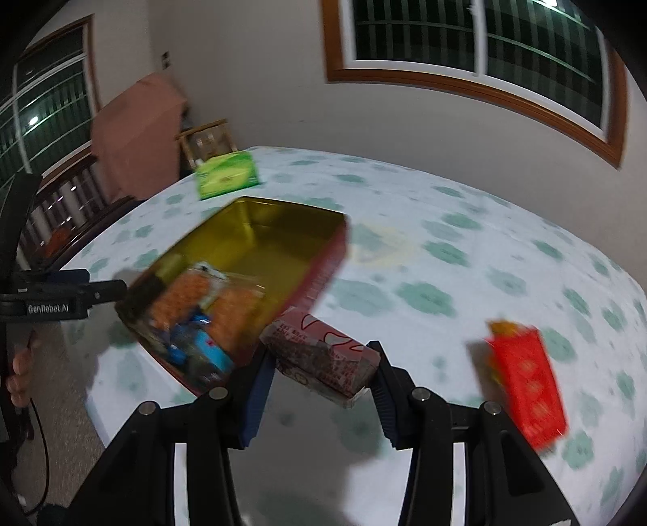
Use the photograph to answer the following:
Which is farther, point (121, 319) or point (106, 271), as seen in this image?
point (106, 271)

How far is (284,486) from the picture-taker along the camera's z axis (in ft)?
0.432

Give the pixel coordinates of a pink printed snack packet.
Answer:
(324,352)

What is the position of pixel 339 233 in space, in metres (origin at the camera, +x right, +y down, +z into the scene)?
(0.022, -0.048, 0.251)

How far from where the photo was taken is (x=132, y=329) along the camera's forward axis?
193 mm

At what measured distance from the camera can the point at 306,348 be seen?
0.329 feet

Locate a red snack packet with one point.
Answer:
(526, 380)

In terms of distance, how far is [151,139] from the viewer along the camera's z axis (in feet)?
4.739

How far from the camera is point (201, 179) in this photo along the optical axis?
1.457 ft

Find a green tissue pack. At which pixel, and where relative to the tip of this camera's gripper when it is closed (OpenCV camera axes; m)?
[227,174], offset (-0.185, -0.249, 0.317)

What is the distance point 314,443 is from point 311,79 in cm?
149.7

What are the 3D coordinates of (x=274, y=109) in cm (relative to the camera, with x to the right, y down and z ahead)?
(-27.3, -107.0, 127.5)

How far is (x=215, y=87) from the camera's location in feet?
4.490

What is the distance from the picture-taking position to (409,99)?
0.859m

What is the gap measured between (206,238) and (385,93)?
3.670 ft

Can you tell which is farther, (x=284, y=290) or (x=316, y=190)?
(x=316, y=190)

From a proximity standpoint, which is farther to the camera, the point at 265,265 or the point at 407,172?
the point at 407,172

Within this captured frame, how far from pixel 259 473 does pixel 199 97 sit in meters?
2.389

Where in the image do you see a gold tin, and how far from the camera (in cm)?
(283, 227), 33.8 cm

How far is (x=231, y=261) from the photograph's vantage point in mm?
309

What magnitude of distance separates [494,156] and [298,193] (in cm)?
96.1
